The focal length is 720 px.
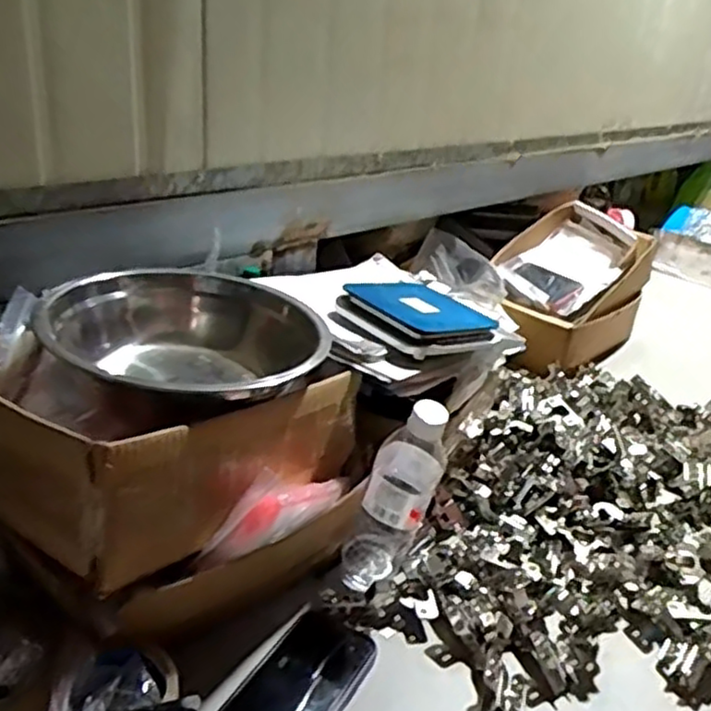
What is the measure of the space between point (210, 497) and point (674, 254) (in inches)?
59.31

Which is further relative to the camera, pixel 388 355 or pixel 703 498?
pixel 703 498

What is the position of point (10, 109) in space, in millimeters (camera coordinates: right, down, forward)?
(-294, -210, 616)

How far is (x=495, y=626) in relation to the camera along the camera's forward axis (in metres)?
0.679

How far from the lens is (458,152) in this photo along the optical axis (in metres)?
1.108

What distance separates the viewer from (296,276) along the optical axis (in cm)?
91.6

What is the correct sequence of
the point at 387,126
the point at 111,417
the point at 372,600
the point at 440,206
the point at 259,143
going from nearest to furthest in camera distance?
the point at 111,417 → the point at 372,600 → the point at 259,143 → the point at 387,126 → the point at 440,206

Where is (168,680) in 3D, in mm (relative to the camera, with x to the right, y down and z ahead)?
(-148, 257, 573)

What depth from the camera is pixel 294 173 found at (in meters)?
0.894

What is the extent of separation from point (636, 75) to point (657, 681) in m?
1.146

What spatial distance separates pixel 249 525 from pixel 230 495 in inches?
1.30

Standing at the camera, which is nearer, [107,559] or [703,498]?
[107,559]

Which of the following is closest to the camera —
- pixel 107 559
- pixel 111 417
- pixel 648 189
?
pixel 107 559

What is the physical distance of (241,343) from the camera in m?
0.727

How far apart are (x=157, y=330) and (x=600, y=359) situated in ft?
2.838

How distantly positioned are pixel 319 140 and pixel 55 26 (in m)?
0.372

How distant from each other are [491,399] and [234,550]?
0.592 m

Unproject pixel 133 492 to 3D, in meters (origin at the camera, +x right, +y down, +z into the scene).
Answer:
(-0.156, 0.097, 0.509)

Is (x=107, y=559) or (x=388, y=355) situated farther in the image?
(x=388, y=355)

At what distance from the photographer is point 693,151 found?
1.828 meters

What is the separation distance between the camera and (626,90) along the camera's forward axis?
4.581 feet

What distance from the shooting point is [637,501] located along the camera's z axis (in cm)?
87.6

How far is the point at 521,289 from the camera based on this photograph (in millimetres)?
1241
